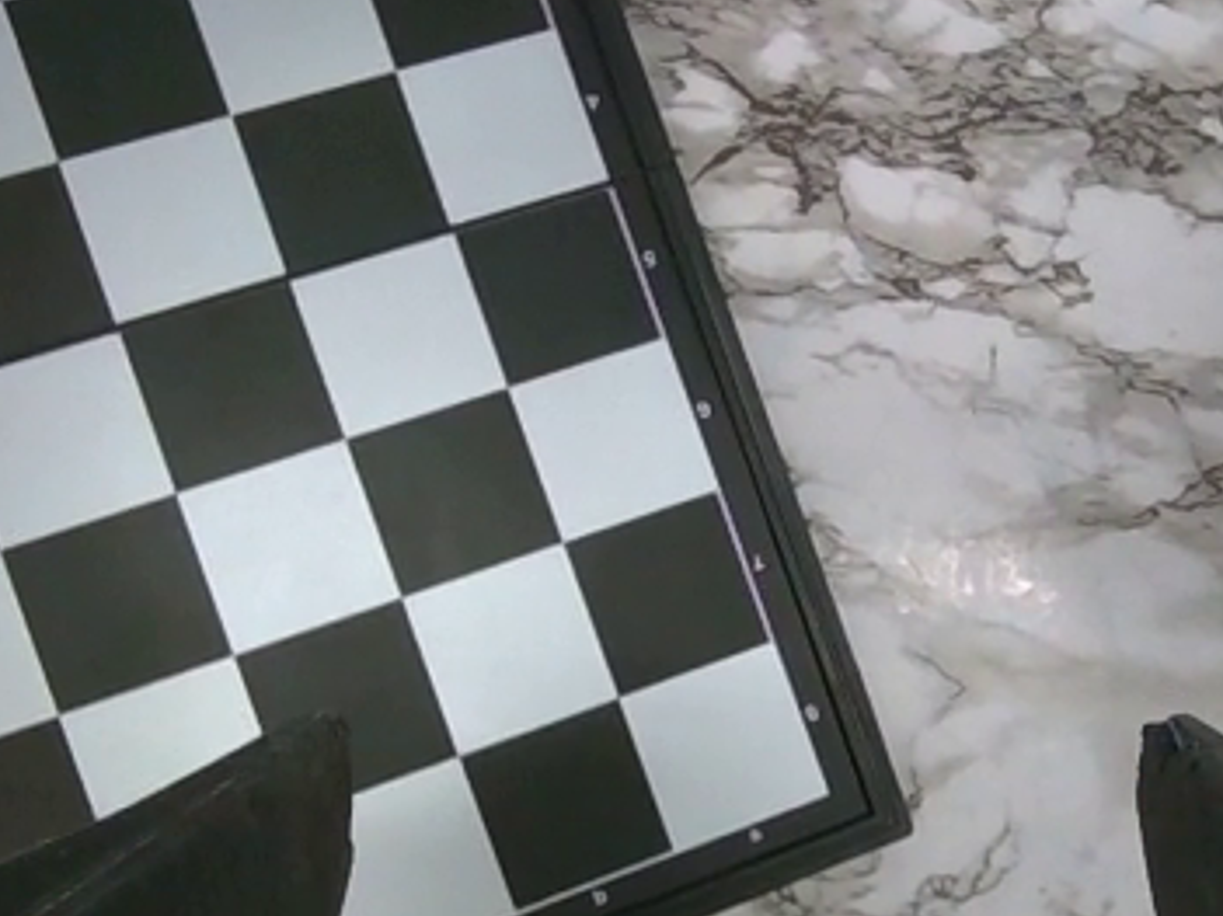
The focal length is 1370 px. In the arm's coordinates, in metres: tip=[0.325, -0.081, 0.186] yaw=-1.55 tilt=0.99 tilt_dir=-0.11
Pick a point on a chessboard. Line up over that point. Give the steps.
Chessboard: at (214, 346)
Spot straight below the gripper: (649, 729)
Gap right in the picture ≈ -0.090 m
Gap up in the picture ≈ 0.080 m
Picture right, in the arm's axes = (cos(yaw), sin(yaw)) = (cos(-1.55), sin(-1.55)) = (0.021, -1.000)
Picture up, in the arm's axes = (-sin(yaw), cos(yaw)) = (1.000, 0.021)
Move = gap right × picture right + gap up × picture up = -0.090 × (0.021, -1.000) + 0.080 × (1.000, 0.021) = (0.078, 0.092) m
Target = tip + move = (0.325, -0.081) + (0.078, 0.092) = (0.403, 0.011) m
Length of the move = √(0.078² + 0.092²) = 0.121 m
Lined up already (within 0.02 m)? 0.121 ≥ 0.02, so no
